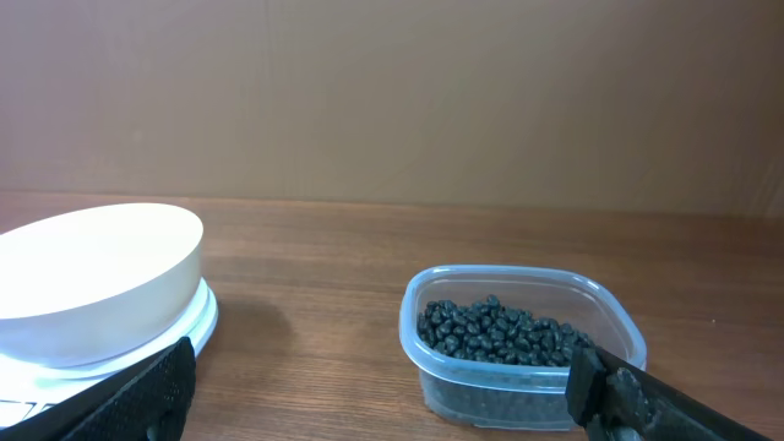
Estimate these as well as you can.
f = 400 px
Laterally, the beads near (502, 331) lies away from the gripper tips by 8 cm right.
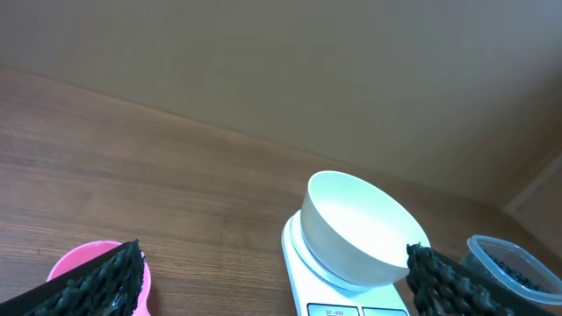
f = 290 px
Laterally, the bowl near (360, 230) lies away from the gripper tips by 12 cm right.
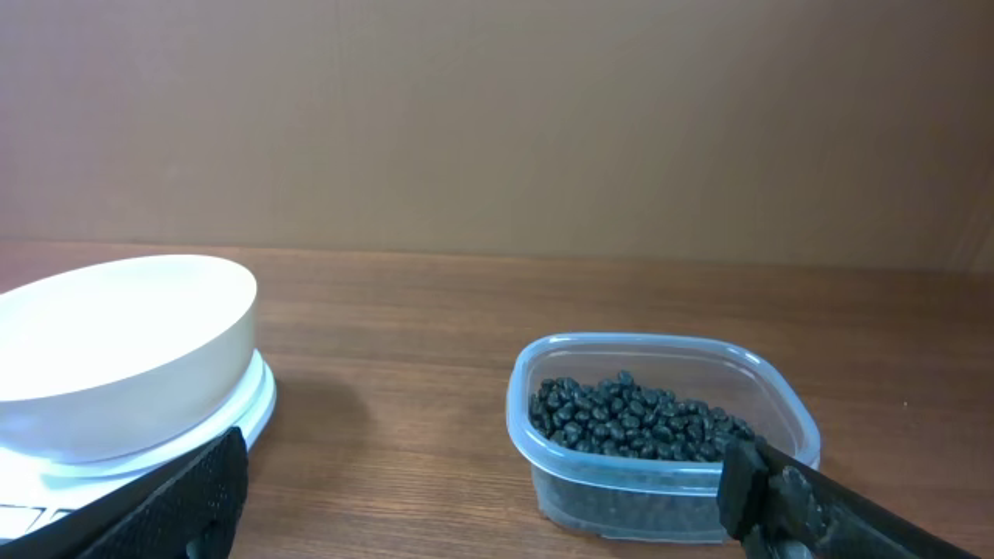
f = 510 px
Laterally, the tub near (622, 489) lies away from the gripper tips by 6 cm right.
